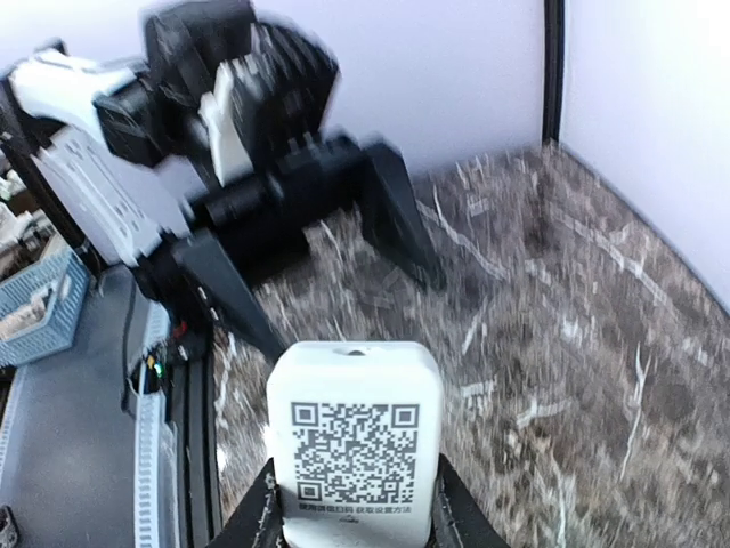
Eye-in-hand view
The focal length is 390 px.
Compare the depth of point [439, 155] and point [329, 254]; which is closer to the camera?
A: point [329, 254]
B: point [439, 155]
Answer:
A
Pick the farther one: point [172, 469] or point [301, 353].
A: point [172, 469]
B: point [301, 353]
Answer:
A
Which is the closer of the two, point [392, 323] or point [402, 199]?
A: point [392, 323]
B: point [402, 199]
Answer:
B
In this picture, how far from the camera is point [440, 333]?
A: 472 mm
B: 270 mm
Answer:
A
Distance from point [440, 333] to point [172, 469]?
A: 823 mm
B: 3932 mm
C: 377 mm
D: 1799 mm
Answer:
C
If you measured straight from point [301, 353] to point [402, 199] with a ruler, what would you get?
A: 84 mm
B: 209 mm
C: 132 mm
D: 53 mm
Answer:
C
